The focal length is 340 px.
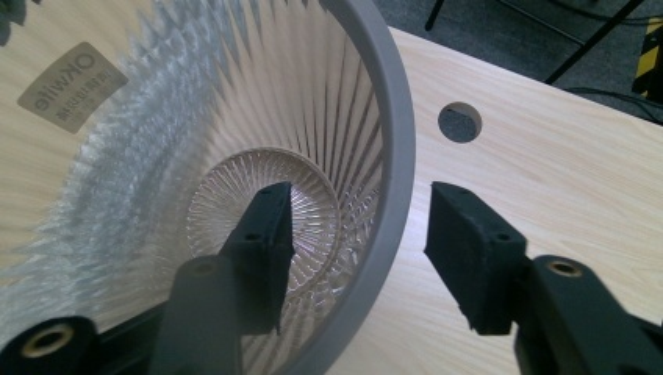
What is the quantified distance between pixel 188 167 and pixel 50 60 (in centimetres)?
15.9

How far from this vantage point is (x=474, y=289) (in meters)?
0.07

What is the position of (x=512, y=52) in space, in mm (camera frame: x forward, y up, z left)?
(1153, 460, -618)

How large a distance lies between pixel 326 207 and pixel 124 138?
0.19 metres

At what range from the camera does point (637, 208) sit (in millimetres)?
361

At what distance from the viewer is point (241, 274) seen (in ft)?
0.24

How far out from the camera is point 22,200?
19.0cm

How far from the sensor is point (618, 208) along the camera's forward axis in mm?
362

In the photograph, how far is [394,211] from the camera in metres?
0.10

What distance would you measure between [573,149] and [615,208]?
76 millimetres

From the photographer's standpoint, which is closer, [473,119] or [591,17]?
[473,119]

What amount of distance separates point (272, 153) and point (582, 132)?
349 millimetres

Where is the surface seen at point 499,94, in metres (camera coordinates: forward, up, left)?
(0.393, 0.107, -0.196)

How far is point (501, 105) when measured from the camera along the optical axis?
1.279ft

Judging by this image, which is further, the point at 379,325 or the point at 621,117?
the point at 621,117

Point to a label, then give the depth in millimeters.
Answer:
(74, 82), 197 millimeters

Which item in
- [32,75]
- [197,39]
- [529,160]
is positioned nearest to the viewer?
[32,75]

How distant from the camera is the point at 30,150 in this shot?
19.0 cm
